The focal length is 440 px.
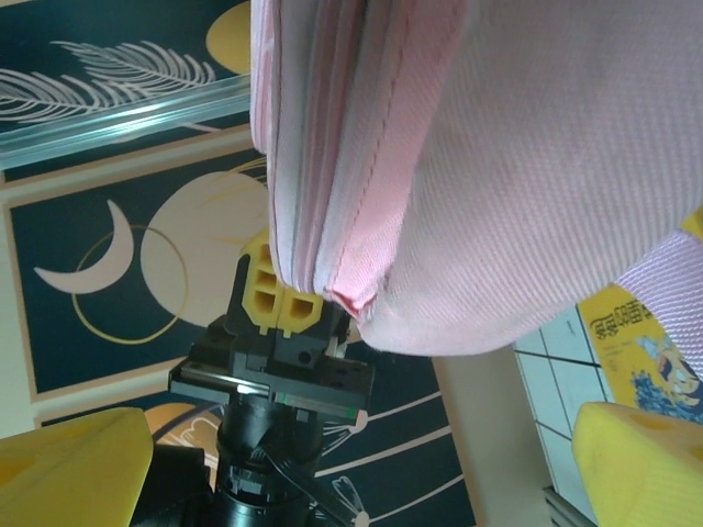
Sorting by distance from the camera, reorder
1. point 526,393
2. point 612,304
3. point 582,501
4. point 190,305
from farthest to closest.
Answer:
point 190,305 > point 526,393 > point 582,501 > point 612,304

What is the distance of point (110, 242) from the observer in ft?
2.300

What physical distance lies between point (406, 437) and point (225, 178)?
50.5 cm

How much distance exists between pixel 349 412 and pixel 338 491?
0.510 metres

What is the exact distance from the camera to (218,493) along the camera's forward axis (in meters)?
0.234

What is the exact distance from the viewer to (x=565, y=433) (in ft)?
1.694

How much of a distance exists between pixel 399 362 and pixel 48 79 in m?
0.646

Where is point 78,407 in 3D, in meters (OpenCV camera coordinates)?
(-0.421, 0.216, 0.663)

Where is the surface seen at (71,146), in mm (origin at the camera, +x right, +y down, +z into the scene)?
(-463, -202, 712)

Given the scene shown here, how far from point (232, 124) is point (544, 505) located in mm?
778

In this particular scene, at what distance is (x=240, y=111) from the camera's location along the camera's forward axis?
728mm

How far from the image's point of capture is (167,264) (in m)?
0.698

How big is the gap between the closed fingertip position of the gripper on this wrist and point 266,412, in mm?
137

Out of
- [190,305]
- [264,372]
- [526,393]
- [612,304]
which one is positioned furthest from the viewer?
[190,305]

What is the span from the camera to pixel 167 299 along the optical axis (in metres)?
0.690

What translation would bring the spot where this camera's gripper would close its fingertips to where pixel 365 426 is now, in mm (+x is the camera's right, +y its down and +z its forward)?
(19, 207, 566)

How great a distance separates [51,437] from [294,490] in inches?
7.12

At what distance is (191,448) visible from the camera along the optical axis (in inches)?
10.10

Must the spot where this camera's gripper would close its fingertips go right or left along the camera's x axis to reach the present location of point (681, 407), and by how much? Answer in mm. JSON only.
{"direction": "right", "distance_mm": 219}

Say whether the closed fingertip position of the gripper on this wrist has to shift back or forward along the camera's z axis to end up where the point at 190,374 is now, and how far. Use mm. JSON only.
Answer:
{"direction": "forward", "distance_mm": 125}

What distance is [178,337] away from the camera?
2.236 feet

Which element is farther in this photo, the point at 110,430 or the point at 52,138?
the point at 52,138

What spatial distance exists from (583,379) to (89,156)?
2.590 feet

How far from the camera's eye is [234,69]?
2.236 feet

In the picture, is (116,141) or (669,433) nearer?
(669,433)

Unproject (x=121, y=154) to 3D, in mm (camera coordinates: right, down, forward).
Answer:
(-384, -190, 720)

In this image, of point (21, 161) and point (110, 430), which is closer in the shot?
point (110, 430)
